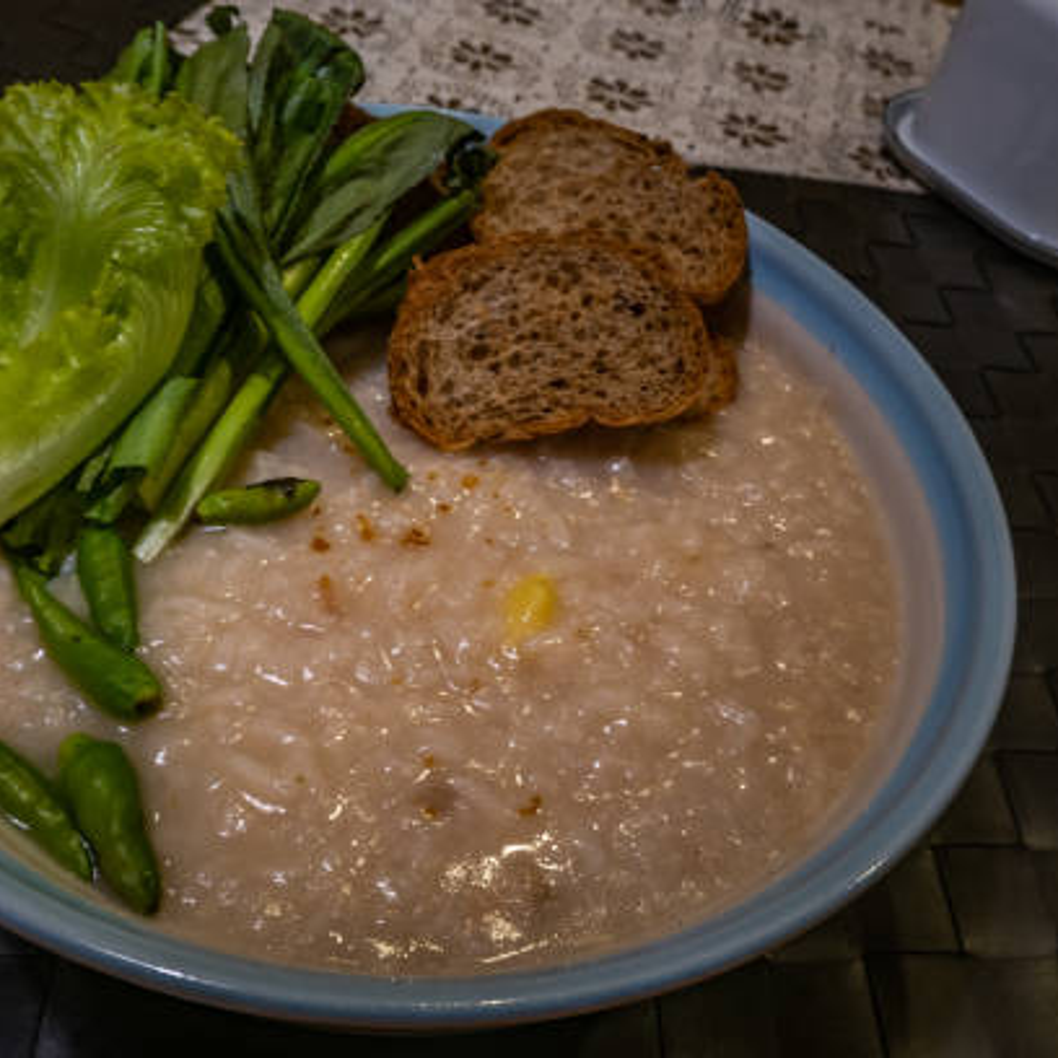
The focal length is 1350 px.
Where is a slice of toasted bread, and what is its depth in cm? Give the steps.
Pixel: (543, 343)
Edge pixels: (390, 351), (706, 333)
Size in the image = √((706 - 390)² + (351 - 333)²) = 317 px
Physical size ≈ 6.6 cm
Distance from the camera = focal length · physical size / size in the image = 1350 · 6.6 / 317 = 28.1 cm
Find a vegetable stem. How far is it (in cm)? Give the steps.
Pixel: (302, 348)
Edge pixels: (219, 216), (400, 488)
Size in the image = √((400 - 219)² + (488 - 216)²) = 327 px
Physical size ≈ 6.4 cm
Distance from the camera = focal length · physical size / size in the image = 1350 · 6.4 / 327 = 26.4 cm
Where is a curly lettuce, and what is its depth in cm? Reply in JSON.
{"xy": [32, 307], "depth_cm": 23.9}
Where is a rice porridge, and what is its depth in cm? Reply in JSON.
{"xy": [447, 711], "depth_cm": 23.3}
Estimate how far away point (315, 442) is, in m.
0.273
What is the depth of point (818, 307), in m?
0.291
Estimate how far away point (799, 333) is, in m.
0.295
